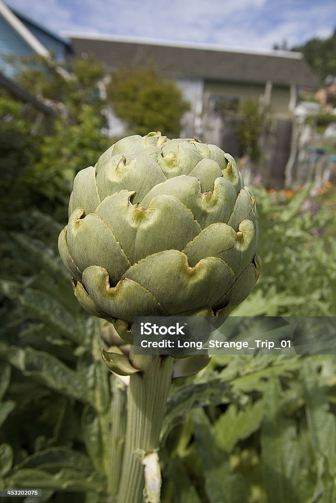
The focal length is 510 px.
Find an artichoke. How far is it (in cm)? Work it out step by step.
Position in the image: (161, 232)
Edge pixels: (58, 245), (255, 218)
Span in the image = sqrt((255 - 58)**2 + (245 - 218)**2) = 199 px
Actual span ~ 10.5 cm
Depth = focal length * actual span / span in the image = 510 * 10.5 / 199 = 26.9 cm
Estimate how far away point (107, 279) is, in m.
0.27
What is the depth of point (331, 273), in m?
0.33
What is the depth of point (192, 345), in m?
0.27
